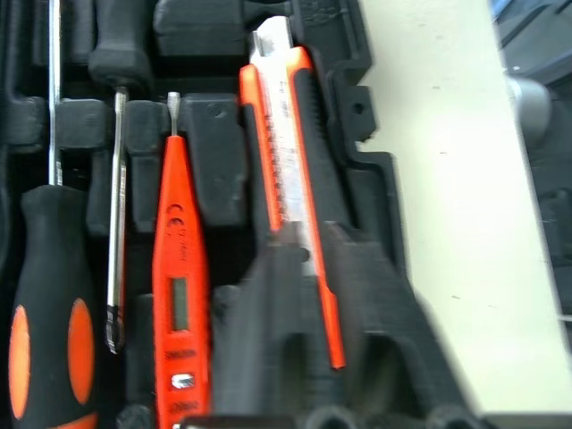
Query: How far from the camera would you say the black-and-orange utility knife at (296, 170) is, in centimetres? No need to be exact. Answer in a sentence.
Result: It's 13 cm away.
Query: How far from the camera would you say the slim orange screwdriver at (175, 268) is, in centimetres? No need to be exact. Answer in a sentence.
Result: It's 12 cm away.
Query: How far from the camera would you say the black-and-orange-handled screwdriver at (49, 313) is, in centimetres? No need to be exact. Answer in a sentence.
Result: It's 11 cm away.
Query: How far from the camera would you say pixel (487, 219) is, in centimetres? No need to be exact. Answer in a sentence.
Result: It's 16 cm away.
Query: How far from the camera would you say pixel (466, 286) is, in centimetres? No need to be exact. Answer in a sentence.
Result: It's 15 cm away.
